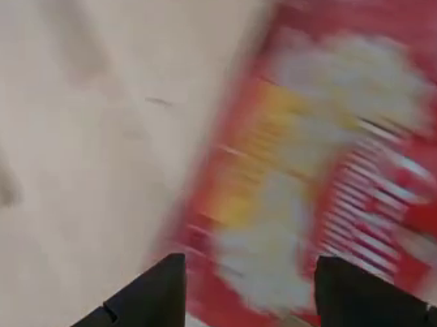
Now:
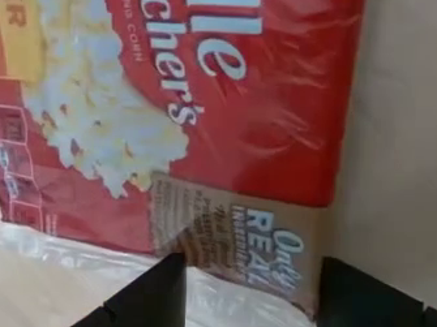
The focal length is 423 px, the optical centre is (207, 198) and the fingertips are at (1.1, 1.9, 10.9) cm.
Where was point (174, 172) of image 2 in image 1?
[303, 317]
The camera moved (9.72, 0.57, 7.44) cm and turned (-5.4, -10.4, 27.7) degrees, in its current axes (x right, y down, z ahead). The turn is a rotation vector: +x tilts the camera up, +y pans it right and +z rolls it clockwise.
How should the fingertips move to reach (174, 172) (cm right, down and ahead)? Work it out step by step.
Match in image 1: (303, 317)
Lens distortion: small
Corrected for the turn = (303, 317) rotated by (5.4, 10.4, -27.7) degrees = (421, 203)
Shift in x = 421 - 174 = 247 px
Pixels from centre = 421 - 207 = 214 px
Depth = (focal length * move right - pixels from centre * move ahead) / shift = (423 * 9.72 - 214 * 7.44) / 247 = (4111.56 - 1592.16) / 247 = 2519.4 / 247 = 10.2 cm
Right of the camera = (x - centre x) * depth / focal length = (174 - 207) * 10.2 / 423 = -0.8 cm
Down from the camera = (y - centre y) * depth / focal length = (172 - 198) * 10.2 / 423 = -0.6 cm
Offset = (right, down, depth) - fingertips = (-0.8, -0.6, 10.2) - (1.1, 1.9, 10.9) = (-1.9, -2.5, -0.7) cm
Would the fingertips close on that exact spot? no
